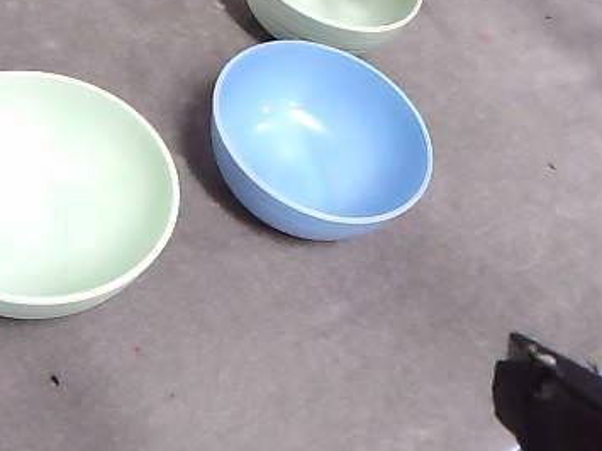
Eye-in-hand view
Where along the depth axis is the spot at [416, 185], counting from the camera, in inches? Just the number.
17.5

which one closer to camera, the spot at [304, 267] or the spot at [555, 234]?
spot at [304, 267]

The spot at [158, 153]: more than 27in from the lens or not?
nope

